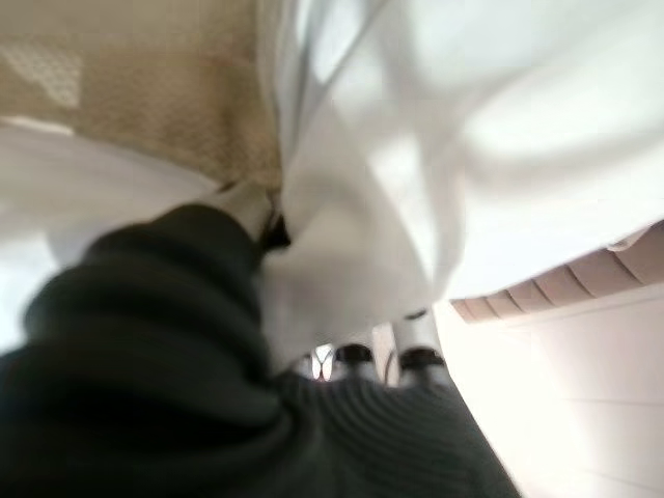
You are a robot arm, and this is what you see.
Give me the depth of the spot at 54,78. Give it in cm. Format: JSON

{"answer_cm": 13.2}

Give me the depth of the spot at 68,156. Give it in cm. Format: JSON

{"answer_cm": 13.2}

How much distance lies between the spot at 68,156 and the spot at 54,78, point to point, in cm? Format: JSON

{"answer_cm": 3.2}

